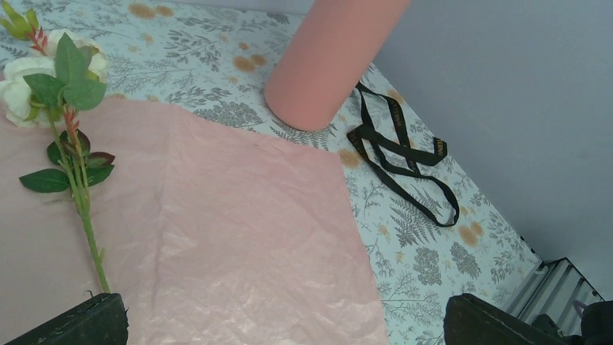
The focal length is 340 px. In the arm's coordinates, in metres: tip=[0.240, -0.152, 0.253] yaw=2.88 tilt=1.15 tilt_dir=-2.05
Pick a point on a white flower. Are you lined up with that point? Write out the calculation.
White flower: at (12, 91)
Going straight down, the gripper lands: below the picture
Error right in the picture ≈ -0.199 m
Error up in the picture ≈ 0.245 m
Picture right, in the arm's axes = (cos(yaw), sin(yaw)) = (cos(2.88), sin(2.88)) = (-0.966, 0.259)
Picture up, in the arm's axes = (-sin(yaw), cos(yaw)) = (-0.259, -0.966)
Move = error right × picture right + error up × picture up = -0.199 × (-0.966, 0.259) + 0.245 × (-0.259, -0.966) = (0.129, -0.288) m
New position = tip + move = (0.240, -0.152) + (0.129, -0.288) = (0.369, -0.440) m
Distance to move = √(0.129² + (-0.288)²) = 0.316 m
Lined up (within 0.02 m)? 0.316 ≥ 0.02, so no
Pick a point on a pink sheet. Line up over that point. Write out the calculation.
Pink sheet: at (240, 274)
Going straight down, the gripper lands: below the picture
Error right in the picture ≈ 0.060 m
Error up in the picture ≈ 0.122 m
Picture right, in the arm's axes = (cos(yaw), sin(yaw)) = (cos(2.88), sin(2.88)) = (-0.966, 0.259)
Picture up, in the arm's axes = (-sin(yaw), cos(yaw)) = (-0.259, -0.966)
Move = error right × picture right + error up × picture up = 0.060 × (-0.966, 0.259) + 0.122 × (-0.259, -0.966) = (-0.090, -0.102) m
New position = tip + move = (0.240, -0.152) + (-0.090, -0.102) = (0.150, -0.254) m
Distance to move = √((-0.090)² + (-0.102)²) = 0.136 m
Lined up before the move (within 0.02 m)? 0.136 ≥ 0.02, so no
